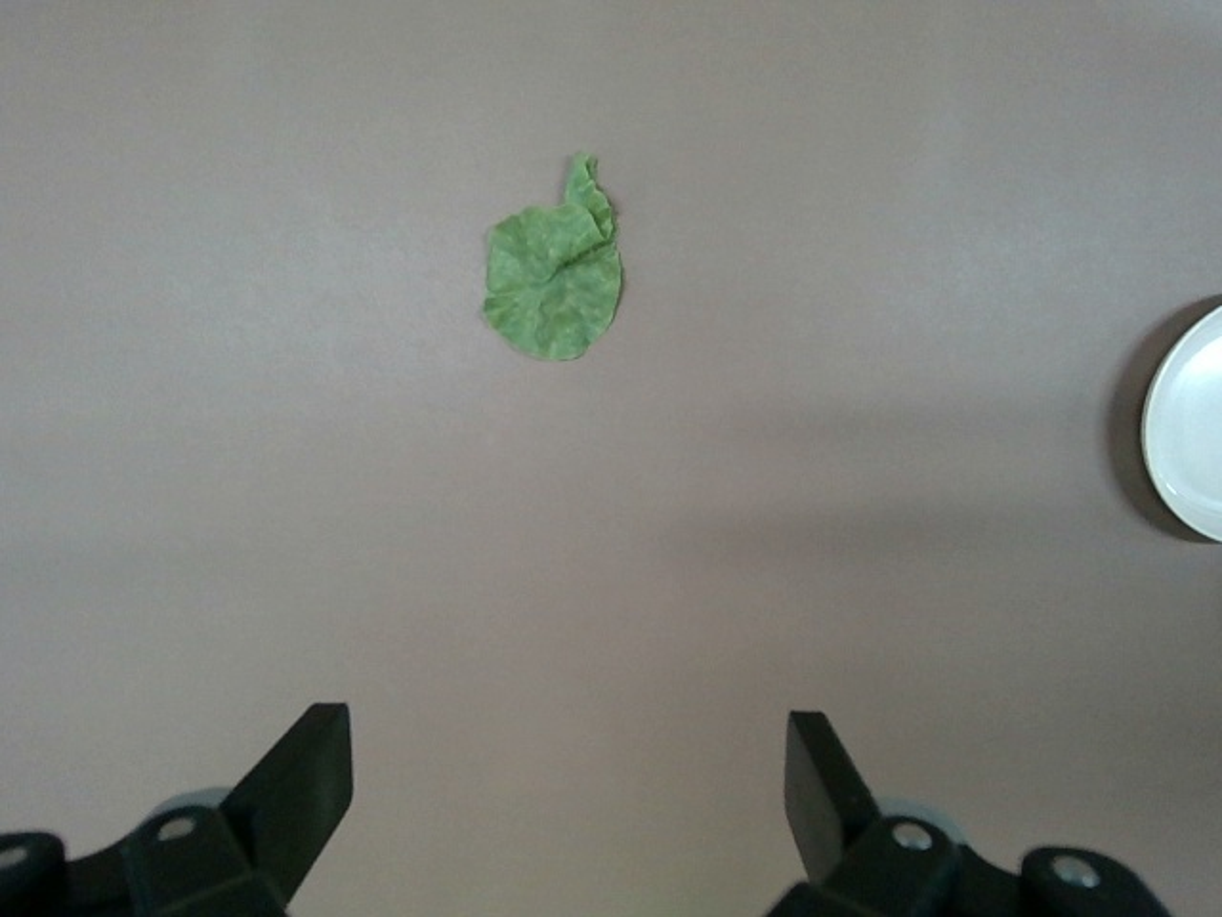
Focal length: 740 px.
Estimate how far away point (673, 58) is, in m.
0.540
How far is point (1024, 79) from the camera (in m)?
0.542
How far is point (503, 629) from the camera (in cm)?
60.7
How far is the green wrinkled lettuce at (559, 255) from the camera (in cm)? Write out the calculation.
Physical size ≈ 9.8 cm
Edges: (490, 250), (619, 261)
Size in pixels = √((619 - 490)² + (261 - 250)²) = 129 px
Depth = focal length · physical size / size in pixels = 740 · 9.8 / 129 = 56.2 cm
